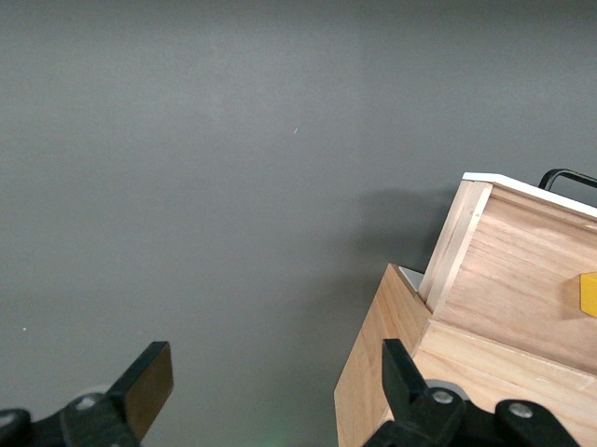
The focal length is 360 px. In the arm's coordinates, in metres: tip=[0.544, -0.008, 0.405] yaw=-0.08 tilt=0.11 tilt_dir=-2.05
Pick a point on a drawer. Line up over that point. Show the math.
Drawer: pixel (522, 278)
Going straight down, the gripper lands at: (305, 217)
Error right in the image ≈ 0.279 m
Error up in the image ≈ -0.062 m
Image right, in the arm's axes = (cos(yaw), sin(yaw)) = (cos(-0.08), sin(-0.08)) = (0.997, -0.080)
Image up, in the arm's axes = (-sin(yaw), cos(yaw)) = (0.080, 0.997)
Move = error right × image right + error up × image up = 0.279 × (0.997, -0.080) + (-0.062) × (0.080, 0.997) = (0.273, -0.084) m
Target = tip + move = (0.544, -0.008) + (0.273, -0.084) = (0.817, -0.092) m
Length of the move = √(0.273² + (-0.084)²) = 0.286 m
Lined up to begin with (within 0.02 m)? 0.286 ≥ 0.02, so no
